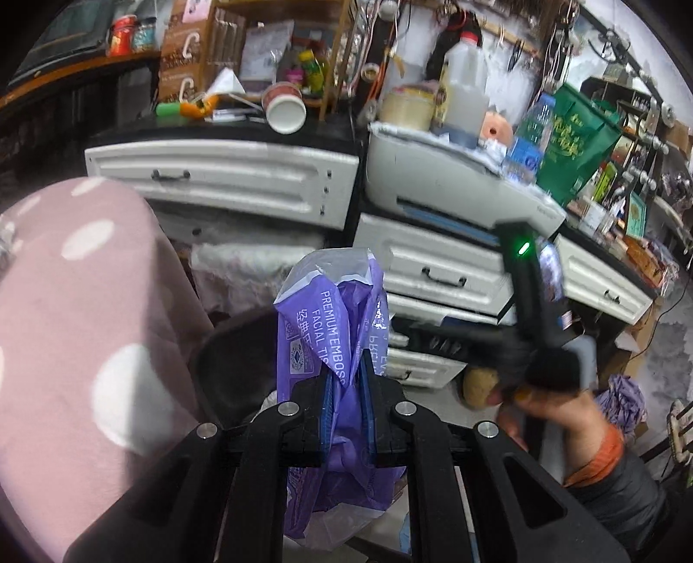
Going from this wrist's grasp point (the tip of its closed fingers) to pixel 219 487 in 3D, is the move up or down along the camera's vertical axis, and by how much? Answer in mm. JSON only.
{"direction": "down", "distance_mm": 21}

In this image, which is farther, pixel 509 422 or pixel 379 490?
pixel 509 422

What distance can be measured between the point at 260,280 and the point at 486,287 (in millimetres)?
528

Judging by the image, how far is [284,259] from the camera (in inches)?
21.52

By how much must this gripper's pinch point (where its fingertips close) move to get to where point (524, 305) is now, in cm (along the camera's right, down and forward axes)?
(10.7, -2.6, 0.5)

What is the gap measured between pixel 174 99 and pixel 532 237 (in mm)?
937

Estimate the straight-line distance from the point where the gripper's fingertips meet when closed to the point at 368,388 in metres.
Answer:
0.04

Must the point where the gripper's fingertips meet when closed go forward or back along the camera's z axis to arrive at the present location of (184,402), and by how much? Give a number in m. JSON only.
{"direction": "forward", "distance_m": 0.034}

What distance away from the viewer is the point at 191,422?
0.524ft

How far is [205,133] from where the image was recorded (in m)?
0.40

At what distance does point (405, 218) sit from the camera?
19.77 inches

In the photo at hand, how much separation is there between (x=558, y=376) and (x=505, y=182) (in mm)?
374

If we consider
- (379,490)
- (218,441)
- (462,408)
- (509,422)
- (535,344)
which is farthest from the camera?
(462,408)

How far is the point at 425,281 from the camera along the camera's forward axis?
584 millimetres

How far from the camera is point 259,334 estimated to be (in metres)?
0.38

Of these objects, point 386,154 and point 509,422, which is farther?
point 386,154

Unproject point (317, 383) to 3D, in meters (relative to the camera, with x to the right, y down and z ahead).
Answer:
(-0.011, 0.033, 0.092)

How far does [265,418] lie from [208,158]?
0.52m

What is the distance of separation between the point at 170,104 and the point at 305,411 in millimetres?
881

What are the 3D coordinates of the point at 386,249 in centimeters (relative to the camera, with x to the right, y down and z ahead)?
(8.1, -8.6, 53.8)

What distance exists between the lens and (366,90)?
0.58 meters

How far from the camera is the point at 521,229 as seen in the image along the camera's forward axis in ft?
0.46

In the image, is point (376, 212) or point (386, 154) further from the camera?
point (376, 212)

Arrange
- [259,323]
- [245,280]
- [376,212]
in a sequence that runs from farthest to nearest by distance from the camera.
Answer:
[245,280] > [376,212] > [259,323]

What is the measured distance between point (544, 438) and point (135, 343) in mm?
270

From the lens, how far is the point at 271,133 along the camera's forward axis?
39.7 centimetres

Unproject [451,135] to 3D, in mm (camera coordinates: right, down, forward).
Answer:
(184, -273, 385)
